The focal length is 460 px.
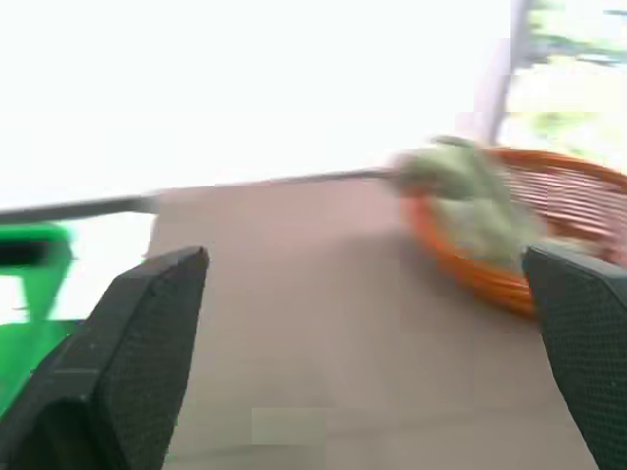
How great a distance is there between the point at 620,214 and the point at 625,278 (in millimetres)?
415

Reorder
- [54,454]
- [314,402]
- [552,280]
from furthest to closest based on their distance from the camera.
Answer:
[314,402], [552,280], [54,454]

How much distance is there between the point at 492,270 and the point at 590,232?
13.4 centimetres

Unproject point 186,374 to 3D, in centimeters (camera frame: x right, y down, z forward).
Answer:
(-2.4, 2.7, 8.6)

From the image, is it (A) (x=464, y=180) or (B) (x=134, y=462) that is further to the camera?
(A) (x=464, y=180)

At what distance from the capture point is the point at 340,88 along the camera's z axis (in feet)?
2.023

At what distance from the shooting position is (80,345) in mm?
62

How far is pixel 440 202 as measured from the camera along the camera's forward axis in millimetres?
368

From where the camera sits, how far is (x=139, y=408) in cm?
6.6

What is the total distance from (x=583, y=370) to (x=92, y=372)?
0.078 m

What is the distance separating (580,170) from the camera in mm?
452

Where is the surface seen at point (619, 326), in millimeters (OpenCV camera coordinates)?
(47, 14, 67)

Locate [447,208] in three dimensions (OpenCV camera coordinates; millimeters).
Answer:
(108, -21, 363)

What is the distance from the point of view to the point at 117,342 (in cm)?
6.2

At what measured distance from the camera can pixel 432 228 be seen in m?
0.379

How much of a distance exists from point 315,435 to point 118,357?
0.716 ft

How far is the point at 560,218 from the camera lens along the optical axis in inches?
16.56

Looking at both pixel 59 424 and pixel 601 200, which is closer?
pixel 59 424

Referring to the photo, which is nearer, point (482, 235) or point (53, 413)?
point (53, 413)

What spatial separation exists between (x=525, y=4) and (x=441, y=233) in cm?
41.3

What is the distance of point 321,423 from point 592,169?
1.234 feet

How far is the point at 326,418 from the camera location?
10.43 inches

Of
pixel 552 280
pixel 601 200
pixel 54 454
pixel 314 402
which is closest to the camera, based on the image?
pixel 54 454
